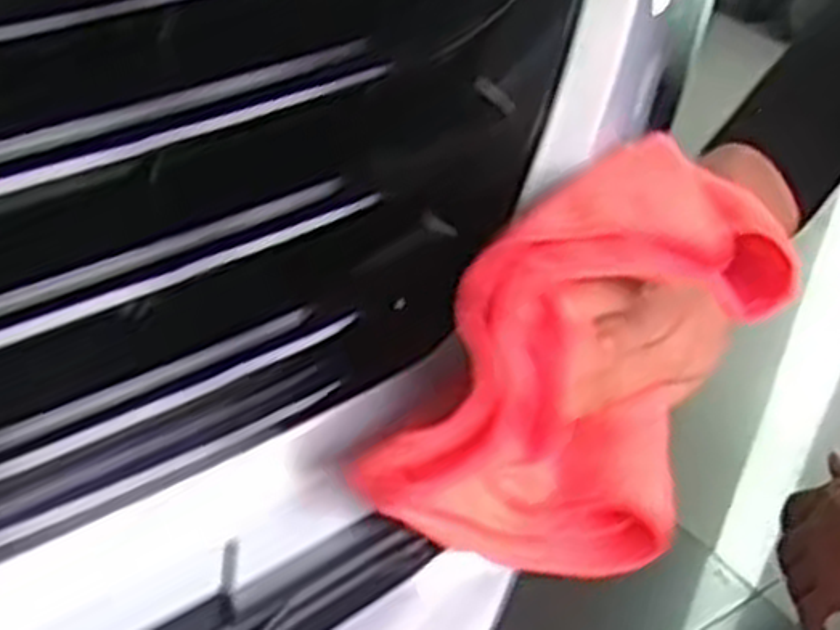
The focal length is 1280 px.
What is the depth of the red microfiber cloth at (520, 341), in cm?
47.7
